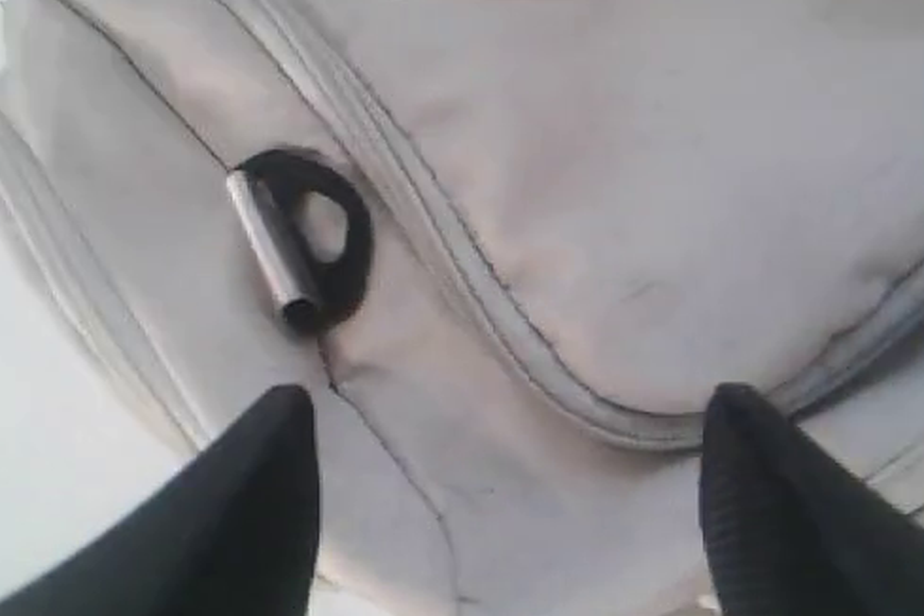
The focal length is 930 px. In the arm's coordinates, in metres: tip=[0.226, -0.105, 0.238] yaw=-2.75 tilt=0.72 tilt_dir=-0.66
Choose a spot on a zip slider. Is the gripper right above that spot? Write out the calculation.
Zip slider: pixel (316, 293)
Going straight down, the gripper lands at: (649, 450)
Offset right in the image ≈ -0.053 m
Offset up in the image ≈ 0.028 m
Image right, in the arm's axes = (cos(yaw), sin(yaw)) = (cos(-2.75), sin(-2.75)) = (-0.924, -0.382)
Image up, in the arm's axes = (-sin(yaw), cos(yaw)) = (0.382, -0.924)
Move = offset right × image right + offset up × image up = -0.053 × (-0.924, -0.382) + 0.028 × (0.382, -0.924) = (0.060, -0.006) m
New position = tip + move = (0.226, -0.105) + (0.060, -0.006) = (0.286, -0.111) m
Distance to move = √(0.060² + (-0.006)²) = 0.060 m
Lined up (within 0.02 m)? 0.060 ≥ 0.02, so no
